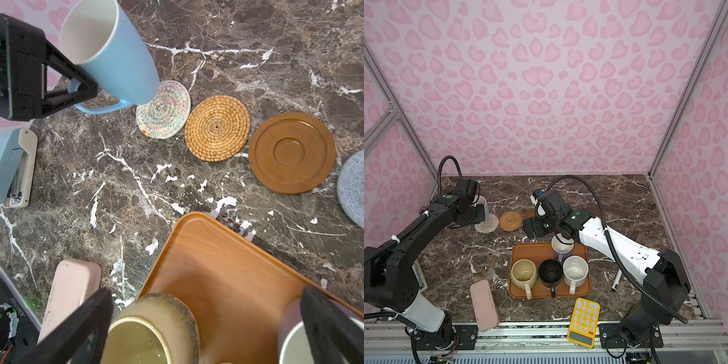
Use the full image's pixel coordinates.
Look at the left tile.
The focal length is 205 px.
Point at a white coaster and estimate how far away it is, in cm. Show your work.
Position in the image: (168, 114)
Edge pixels: (143, 133), (186, 89)
Size in the image = √((186 - 143)² + (133 - 89)²) = 62 px
True size ≈ 10.4 cm
Distance from the camera = focal length × true size / size in the image = 205 × 10.4 / 62 = 34.4 cm
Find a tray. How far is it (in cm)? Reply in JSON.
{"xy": [215, 252], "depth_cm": 28.2}
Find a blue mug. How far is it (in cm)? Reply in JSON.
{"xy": [110, 53], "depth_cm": 21.3}
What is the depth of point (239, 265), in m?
0.269
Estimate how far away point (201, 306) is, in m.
0.272
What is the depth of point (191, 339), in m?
0.215
